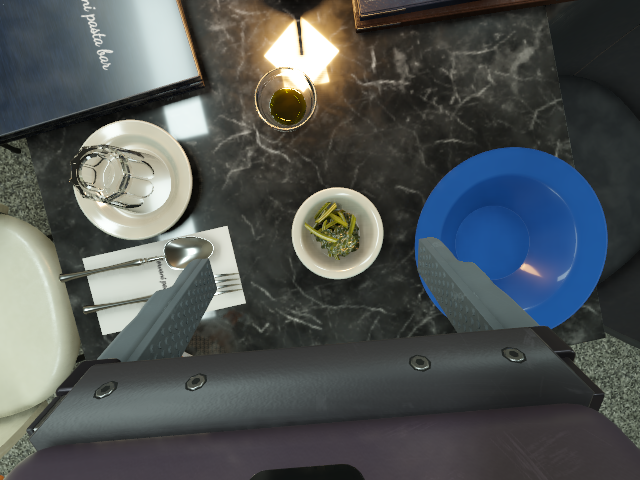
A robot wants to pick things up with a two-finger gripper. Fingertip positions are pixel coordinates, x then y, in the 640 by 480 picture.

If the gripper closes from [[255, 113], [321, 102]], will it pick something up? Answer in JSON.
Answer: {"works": true}

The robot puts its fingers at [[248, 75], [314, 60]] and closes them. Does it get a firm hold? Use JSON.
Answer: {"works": false, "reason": "slips"}

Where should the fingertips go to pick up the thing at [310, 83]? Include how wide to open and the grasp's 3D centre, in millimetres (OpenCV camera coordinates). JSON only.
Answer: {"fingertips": [[255, 118], [321, 100]], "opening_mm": 90, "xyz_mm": [-41, -170, 392]}

